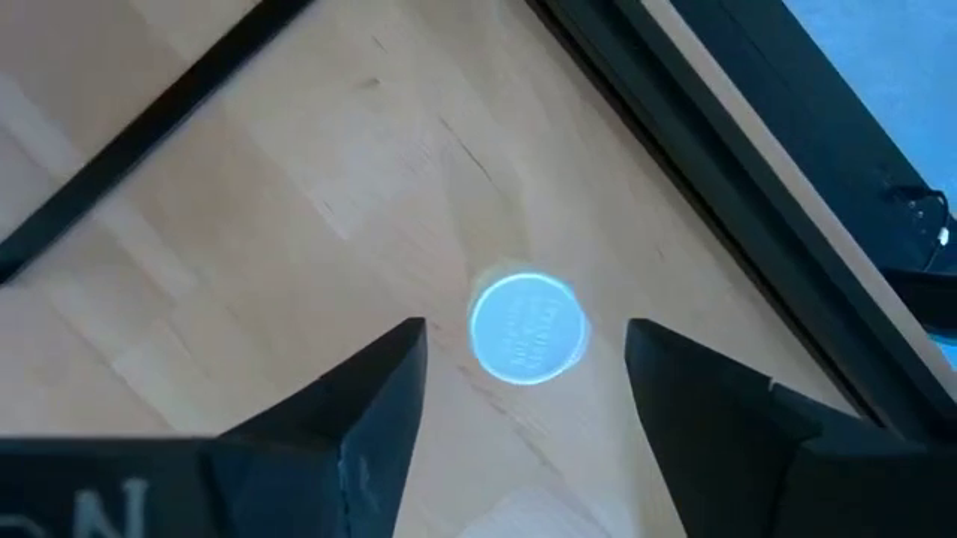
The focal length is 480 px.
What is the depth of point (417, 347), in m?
0.099
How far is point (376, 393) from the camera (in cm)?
7.2
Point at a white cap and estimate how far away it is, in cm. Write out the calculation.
Position in the image: (530, 329)
Edge pixels: (475, 353), (577, 303)
Apparent size = sqrt((577 - 475)^2 + (353 - 303)^2) = 114 px
True size ≈ 2.6 cm
Distance from the camera = focal length * true size / apparent size = 480 * 2.6 / 114 = 10.9 cm
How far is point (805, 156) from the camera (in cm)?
17.5
